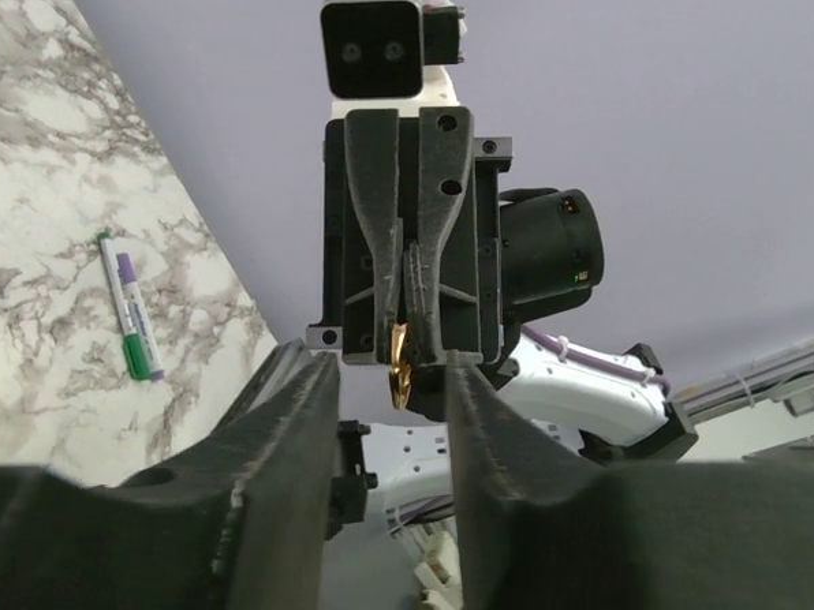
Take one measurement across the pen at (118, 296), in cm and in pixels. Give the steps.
Physical size ~ 14.1 cm
Edge pixels: (102, 232), (141, 380)
Size in the image = sqrt((141 - 102)**2 + (380 - 232)**2) = 153 px
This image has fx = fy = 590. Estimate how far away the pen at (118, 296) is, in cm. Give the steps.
Distance = focal length * physical size / size in the image = 590 * 14.1 / 153 = 54.4 cm
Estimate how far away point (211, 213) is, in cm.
75.8
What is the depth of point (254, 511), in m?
0.07
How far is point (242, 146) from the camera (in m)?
0.73
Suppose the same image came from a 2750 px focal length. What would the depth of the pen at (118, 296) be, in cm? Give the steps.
Distance = focal length * physical size / size in the image = 2750 * 14.1 / 153 = 253.4 cm
